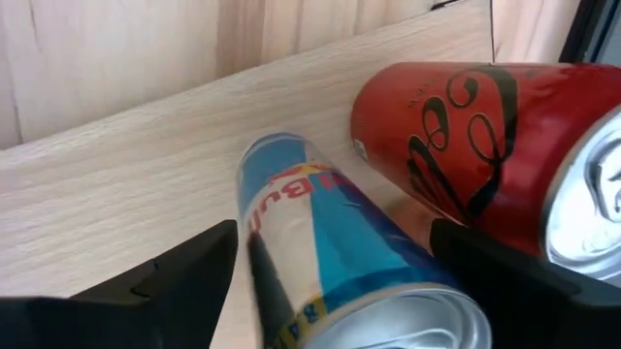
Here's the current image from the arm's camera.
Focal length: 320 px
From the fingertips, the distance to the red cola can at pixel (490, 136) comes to 5.5 cm.
